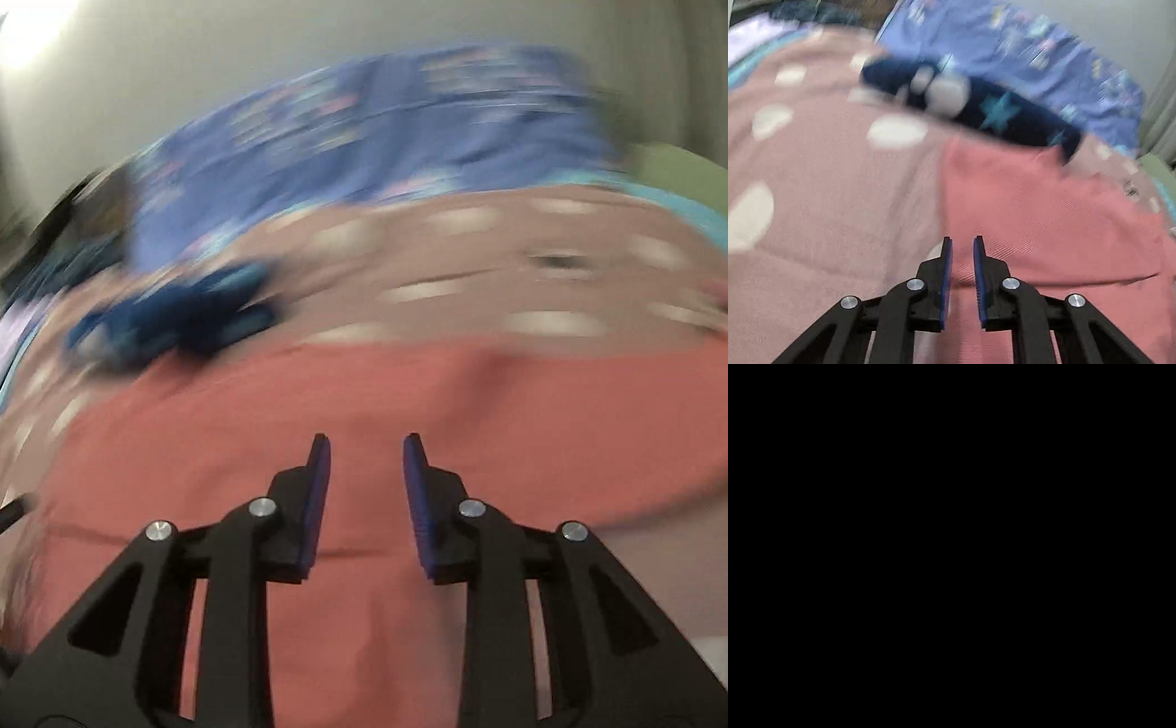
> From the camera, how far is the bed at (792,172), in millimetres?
154
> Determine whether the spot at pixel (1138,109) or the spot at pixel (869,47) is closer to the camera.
spot at pixel (869,47)
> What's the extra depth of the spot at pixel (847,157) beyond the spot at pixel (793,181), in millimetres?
39
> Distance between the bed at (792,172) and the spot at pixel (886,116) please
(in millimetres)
142
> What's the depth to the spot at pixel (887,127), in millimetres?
240
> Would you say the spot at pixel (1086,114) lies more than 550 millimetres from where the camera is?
yep
